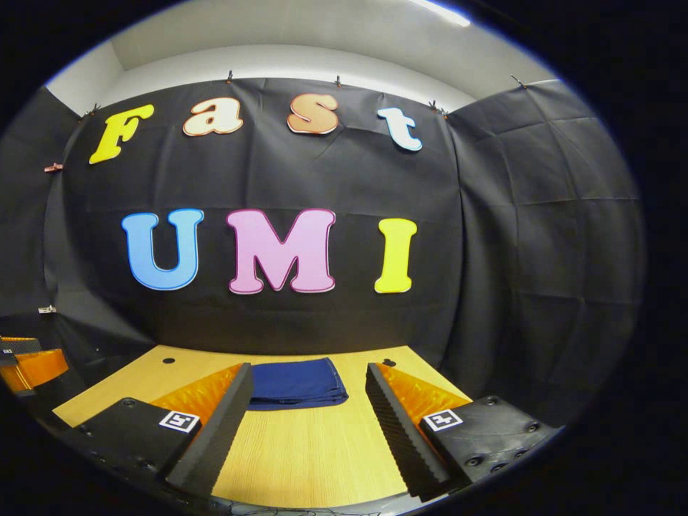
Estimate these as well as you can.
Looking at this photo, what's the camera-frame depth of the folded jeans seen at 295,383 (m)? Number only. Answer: 0.575
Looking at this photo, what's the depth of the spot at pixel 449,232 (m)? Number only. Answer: 0.944
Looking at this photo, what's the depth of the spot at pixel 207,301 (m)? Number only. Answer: 0.669
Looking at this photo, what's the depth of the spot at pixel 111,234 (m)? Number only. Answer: 0.505
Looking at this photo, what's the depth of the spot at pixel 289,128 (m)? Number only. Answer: 0.711
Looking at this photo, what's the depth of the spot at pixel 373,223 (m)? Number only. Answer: 0.822
